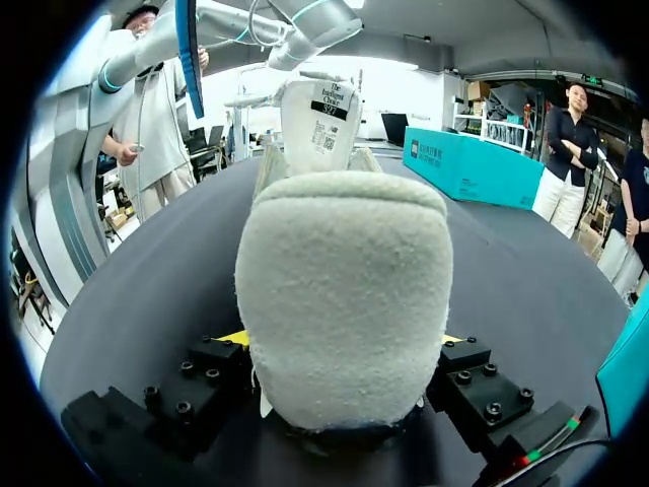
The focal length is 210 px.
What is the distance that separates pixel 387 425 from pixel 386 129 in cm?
170.5

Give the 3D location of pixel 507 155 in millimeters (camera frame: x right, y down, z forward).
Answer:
(372, -210, 332)

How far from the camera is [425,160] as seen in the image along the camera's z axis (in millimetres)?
515

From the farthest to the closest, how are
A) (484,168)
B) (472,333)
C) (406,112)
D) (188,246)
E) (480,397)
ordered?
(406,112)
(484,168)
(188,246)
(472,333)
(480,397)

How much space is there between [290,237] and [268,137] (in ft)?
14.770

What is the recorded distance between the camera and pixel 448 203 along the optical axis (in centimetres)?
37.9

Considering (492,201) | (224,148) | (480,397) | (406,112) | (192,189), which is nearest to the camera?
(480,397)

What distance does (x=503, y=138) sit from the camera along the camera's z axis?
2.324m

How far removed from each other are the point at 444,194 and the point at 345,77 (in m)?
1.455

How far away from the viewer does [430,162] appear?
1.593 feet

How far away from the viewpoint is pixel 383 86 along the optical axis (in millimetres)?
3206

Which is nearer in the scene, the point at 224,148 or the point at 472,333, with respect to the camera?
the point at 472,333

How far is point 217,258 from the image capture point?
216 mm

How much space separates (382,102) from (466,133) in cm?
192.9

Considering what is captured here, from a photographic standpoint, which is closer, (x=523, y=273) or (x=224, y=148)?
(x=523, y=273)

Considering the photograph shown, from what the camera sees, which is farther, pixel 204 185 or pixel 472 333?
pixel 204 185

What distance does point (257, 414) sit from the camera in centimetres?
9.0

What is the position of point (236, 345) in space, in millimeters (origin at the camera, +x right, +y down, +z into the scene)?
(-43, 40, 75)

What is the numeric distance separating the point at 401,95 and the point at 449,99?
126.0 cm

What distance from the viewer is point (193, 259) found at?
0.212 metres

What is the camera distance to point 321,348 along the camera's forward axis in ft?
0.171

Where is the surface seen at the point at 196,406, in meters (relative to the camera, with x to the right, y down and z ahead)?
(-0.043, 0.046, 0.039)

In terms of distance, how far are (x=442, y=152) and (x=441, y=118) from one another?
4489 millimetres
